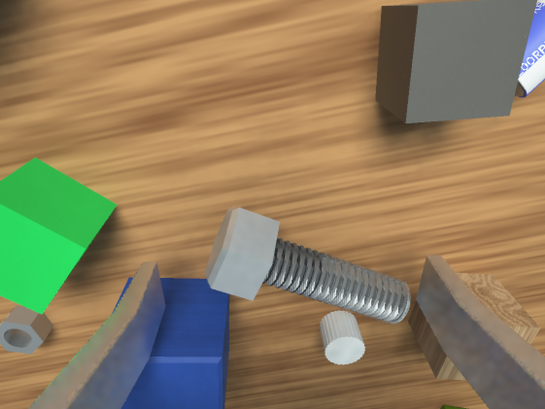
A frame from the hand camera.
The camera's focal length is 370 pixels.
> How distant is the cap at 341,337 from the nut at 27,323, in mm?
143
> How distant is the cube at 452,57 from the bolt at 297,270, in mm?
87
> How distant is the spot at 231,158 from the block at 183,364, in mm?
77
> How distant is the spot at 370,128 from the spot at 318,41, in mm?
38
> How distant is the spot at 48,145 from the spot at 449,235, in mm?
170
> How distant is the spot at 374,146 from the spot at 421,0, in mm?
51
